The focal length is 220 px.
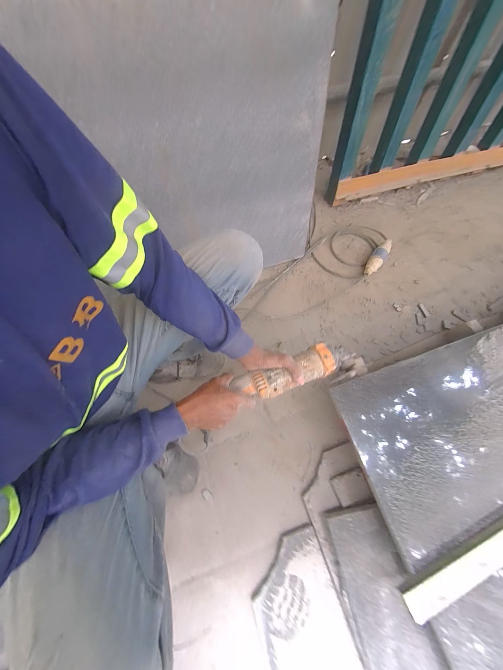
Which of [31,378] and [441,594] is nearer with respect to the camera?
[31,378]

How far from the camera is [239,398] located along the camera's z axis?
1.359ft

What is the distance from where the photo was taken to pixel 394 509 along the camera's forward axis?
44.5cm

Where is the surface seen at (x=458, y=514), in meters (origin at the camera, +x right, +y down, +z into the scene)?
(0.407, 0.354, 0.437)

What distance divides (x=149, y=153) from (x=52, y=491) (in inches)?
25.20

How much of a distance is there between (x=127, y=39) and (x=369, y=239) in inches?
34.98

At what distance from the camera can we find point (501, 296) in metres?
0.824

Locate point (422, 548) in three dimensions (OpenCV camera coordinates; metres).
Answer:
(0.321, 0.401, 0.416)

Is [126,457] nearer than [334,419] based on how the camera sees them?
Yes

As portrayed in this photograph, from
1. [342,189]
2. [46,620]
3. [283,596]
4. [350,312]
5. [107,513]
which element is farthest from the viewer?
[342,189]

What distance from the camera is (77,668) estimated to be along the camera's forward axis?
8.17 inches

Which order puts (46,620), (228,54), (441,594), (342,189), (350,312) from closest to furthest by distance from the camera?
1. (46,620)
2. (441,594)
3. (228,54)
4. (350,312)
5. (342,189)

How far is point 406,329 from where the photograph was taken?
772mm

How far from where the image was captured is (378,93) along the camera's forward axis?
0.973m

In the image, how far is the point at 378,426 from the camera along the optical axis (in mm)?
506

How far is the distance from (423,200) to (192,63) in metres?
1.096

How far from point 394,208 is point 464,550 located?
3.900ft

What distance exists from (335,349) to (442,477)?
34.2 cm

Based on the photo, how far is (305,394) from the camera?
68.0 cm

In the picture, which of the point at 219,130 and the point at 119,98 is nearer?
the point at 119,98

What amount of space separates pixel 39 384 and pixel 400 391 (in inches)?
25.53

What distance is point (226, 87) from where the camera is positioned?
0.455 m

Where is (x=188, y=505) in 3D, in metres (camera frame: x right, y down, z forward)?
(-0.161, 0.439, 0.572)
